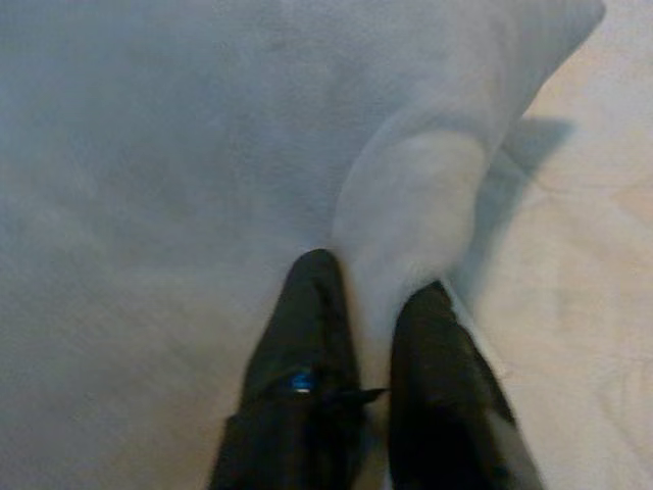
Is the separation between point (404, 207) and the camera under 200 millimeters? Yes
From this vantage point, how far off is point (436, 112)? Depth: 9.9 centimeters.
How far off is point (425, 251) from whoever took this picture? Estimated at 7.4 centimeters.
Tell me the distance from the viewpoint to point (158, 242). I'd estimate 10.3 centimeters.
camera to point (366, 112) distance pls Maybe 10.6 centimeters.
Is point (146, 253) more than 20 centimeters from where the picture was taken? No
